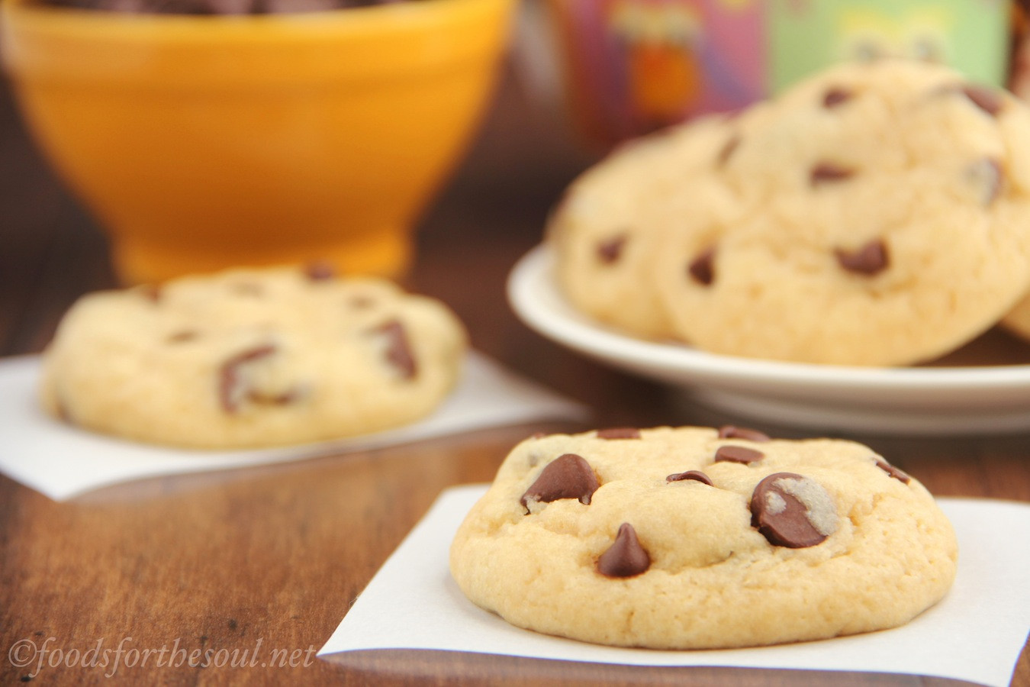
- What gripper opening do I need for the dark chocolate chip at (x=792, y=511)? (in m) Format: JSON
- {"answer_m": 0.011}
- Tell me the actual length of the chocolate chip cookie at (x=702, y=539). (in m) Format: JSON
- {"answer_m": 0.062}
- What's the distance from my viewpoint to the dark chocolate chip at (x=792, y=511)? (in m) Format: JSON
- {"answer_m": 0.222}
